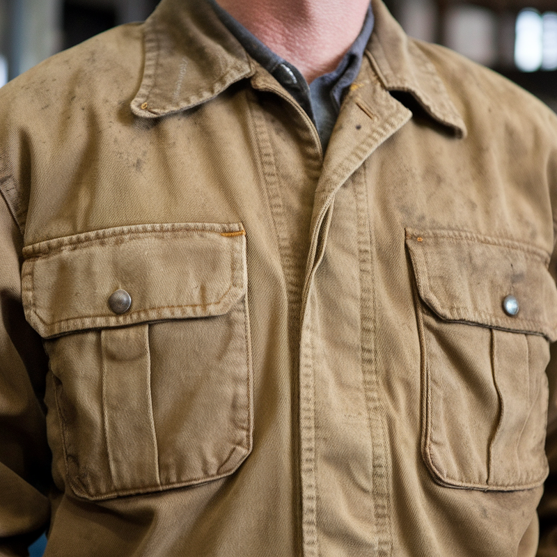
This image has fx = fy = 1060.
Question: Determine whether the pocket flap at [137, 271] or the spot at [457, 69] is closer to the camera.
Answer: The pocket flap at [137, 271].

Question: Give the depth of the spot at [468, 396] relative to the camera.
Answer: About 71.6 centimetres.

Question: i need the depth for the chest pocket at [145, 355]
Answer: About 67.5 centimetres.

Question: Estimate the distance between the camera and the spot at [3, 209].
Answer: About 70.3 centimetres.

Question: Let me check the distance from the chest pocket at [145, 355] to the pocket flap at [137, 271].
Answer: About 5.4 centimetres.

